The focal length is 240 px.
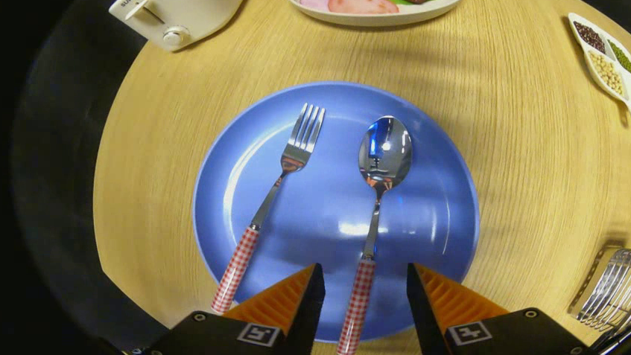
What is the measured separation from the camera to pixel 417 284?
0.111 m

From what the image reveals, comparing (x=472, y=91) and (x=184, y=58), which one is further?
(x=184, y=58)

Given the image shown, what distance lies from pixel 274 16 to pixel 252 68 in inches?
3.51

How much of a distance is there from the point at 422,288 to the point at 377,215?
70mm

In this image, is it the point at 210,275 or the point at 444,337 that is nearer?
the point at 444,337

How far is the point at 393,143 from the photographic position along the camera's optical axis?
0.502 ft

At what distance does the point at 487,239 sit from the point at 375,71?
18.0 cm

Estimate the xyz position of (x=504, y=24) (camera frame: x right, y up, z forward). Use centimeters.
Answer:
(18.6, 18.9, 14.7)

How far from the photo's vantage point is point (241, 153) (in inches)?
7.55

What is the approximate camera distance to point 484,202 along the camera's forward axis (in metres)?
0.148

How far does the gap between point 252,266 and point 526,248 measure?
0.226 metres

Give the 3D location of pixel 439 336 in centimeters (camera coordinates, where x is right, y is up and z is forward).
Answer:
(4.1, -6.9, 6.3)

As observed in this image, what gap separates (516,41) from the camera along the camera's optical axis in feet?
0.468

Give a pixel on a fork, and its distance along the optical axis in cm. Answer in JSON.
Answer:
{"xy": [278, 187], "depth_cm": 18.1}

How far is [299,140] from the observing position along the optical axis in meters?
0.183

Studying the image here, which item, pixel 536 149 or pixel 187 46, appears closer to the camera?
pixel 536 149

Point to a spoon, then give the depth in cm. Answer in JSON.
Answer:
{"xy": [380, 185], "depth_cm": 16.0}

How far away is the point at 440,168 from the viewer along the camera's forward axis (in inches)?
5.67

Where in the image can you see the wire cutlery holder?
(624, 288)

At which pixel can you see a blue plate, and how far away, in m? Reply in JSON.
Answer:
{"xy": [434, 221], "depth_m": 0.148}

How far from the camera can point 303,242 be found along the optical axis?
0.180 metres
